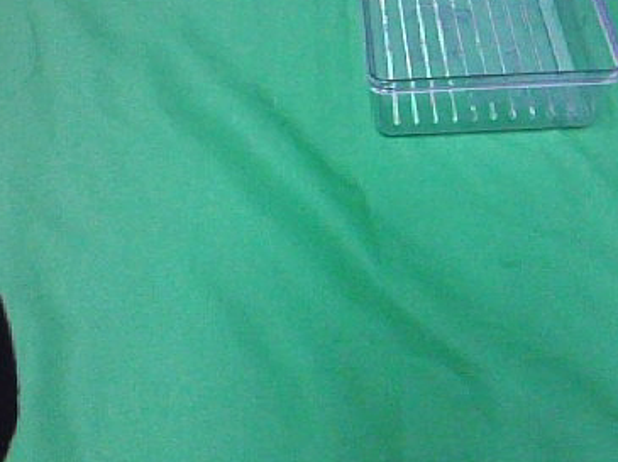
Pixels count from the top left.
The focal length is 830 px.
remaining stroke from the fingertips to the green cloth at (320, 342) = 222 mm
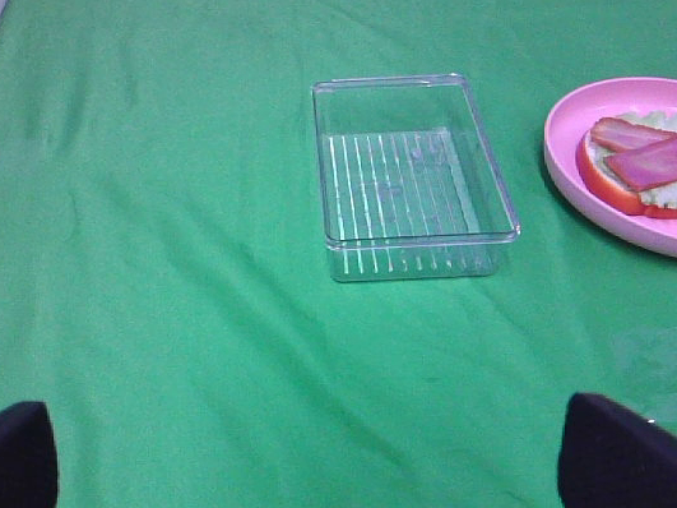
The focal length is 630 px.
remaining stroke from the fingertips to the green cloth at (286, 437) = 223 mm
